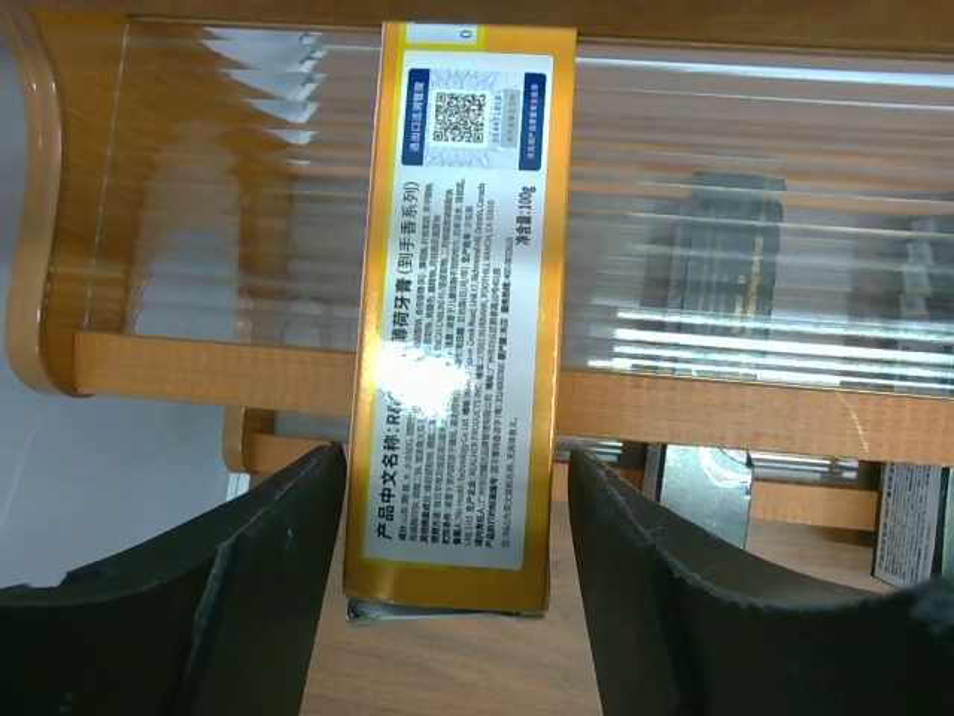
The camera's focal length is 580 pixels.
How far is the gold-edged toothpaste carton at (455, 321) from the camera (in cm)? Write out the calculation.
Real size ≈ 4.5 cm
Opposite edges: (361, 317), (559, 327)
Size in pixels = sqrt((559 - 361)^2 + (327 - 317)^2) = 198 px
Depth = focal length * real size / size in pixels = 580 * 4.5 / 198 = 13.2 cm
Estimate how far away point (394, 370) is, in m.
0.131
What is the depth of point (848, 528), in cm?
31.3
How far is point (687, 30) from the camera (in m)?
0.176
